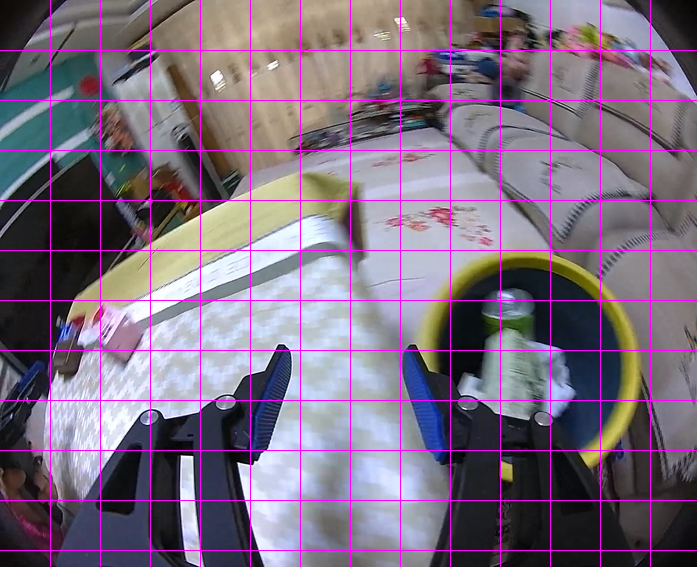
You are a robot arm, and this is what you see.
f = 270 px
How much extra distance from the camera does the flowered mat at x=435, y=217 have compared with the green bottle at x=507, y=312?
around 85.8 centimetres

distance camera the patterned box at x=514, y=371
around 21.2 centimetres

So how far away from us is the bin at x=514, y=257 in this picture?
around 24.8 centimetres

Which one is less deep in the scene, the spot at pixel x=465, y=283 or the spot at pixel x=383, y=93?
the spot at pixel x=465, y=283

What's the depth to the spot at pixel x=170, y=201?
around 180.4 centimetres

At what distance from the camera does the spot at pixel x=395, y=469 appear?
around 12.4 centimetres

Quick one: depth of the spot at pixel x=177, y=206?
around 186.5 centimetres

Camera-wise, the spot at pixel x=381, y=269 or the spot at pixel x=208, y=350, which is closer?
the spot at pixel x=208, y=350

